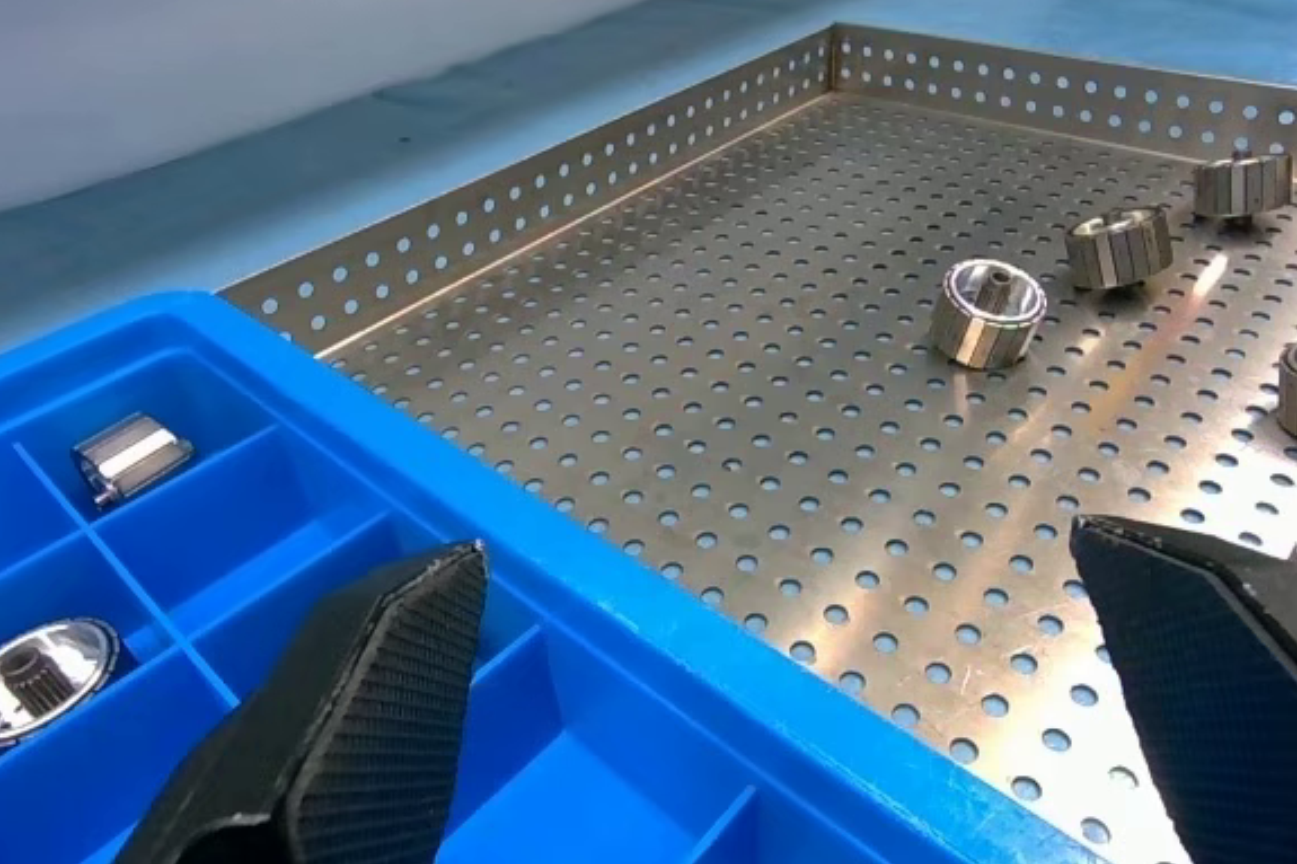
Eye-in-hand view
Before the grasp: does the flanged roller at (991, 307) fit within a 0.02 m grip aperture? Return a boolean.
false
